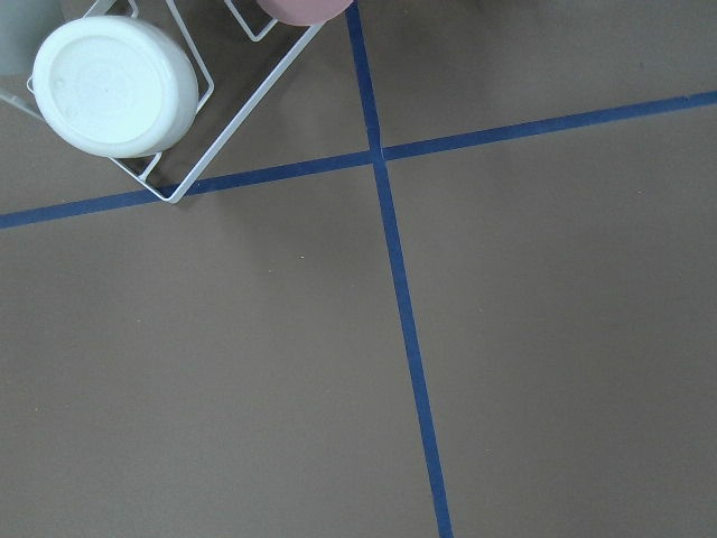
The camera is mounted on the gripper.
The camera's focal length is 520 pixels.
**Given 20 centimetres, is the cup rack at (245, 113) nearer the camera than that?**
No.

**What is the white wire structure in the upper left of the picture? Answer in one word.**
Rack

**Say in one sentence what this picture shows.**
A gray surface crossed by blue lines, with part of a white wire rack holding a few rounded items at the top left.

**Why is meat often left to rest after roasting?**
So it keeps its juices when cut.

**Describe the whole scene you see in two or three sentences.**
You are looking down at a mostly empty gray surface marked with two blue lines that cross. In the upper left, part of a white wire rack is visible, holding a round white item. A pink item and a pale gray item are partly cut off by the edges of the picture.

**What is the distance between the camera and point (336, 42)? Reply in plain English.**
About 37.9 centimetres.

